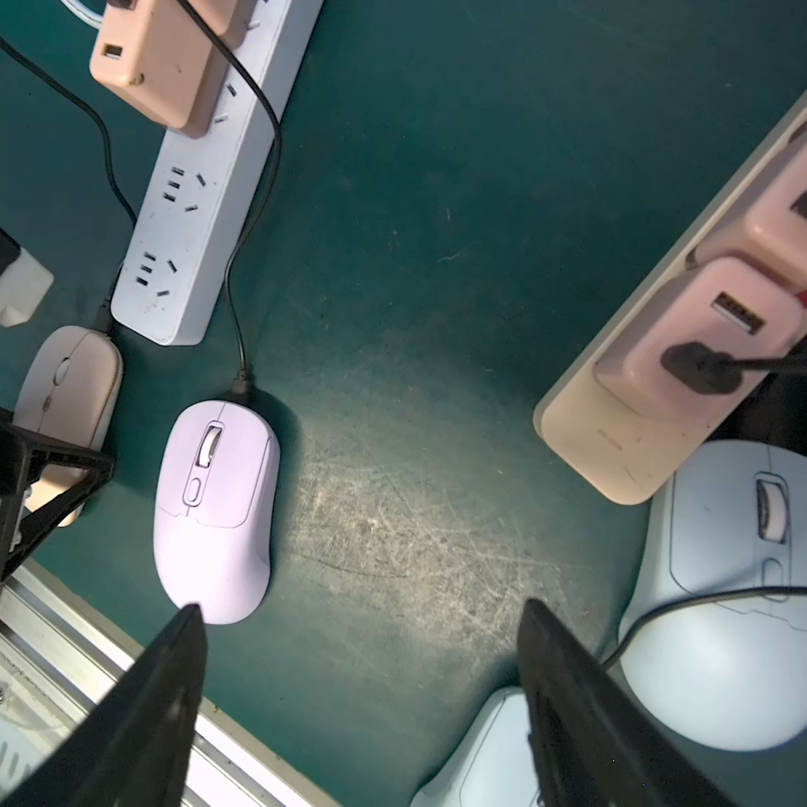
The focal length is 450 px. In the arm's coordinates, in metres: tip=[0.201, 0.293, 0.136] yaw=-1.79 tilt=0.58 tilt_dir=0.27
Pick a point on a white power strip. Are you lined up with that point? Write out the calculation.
White power strip: pixel (206, 175)
Spot straight below the gripper: (442, 508)
Error right in the picture ≈ -0.109 m
Error up in the picture ≈ 0.150 m
Picture right, in the arm's axes = (cos(yaw), sin(yaw)) = (cos(-1.79), sin(-1.79)) = (-0.217, -0.976)
Picture up, in the arm's axes = (-sin(yaw), cos(yaw)) = (0.976, -0.217)
Move = error right * picture right + error up * picture up = -0.109 * (-0.217, -0.976) + 0.150 * (0.976, -0.217) = (0.170, 0.074) m
New position = tip + move = (0.201, 0.293) + (0.170, 0.074) = (0.371, 0.367) m
Length of the move = sqrt(0.170^2 + 0.074^2) = 0.185 m
Lined up (within 0.02 m)? 0.185 >= 0.02, so no
